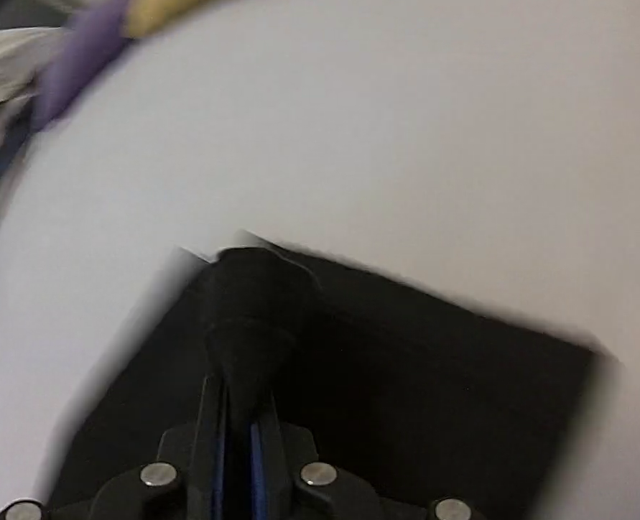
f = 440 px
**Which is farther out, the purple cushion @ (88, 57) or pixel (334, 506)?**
purple cushion @ (88, 57)

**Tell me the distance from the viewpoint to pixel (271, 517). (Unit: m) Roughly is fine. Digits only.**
0.07

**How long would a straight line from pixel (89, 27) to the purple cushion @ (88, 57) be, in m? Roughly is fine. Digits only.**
0.07

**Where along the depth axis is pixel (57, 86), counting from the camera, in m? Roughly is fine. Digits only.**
0.78

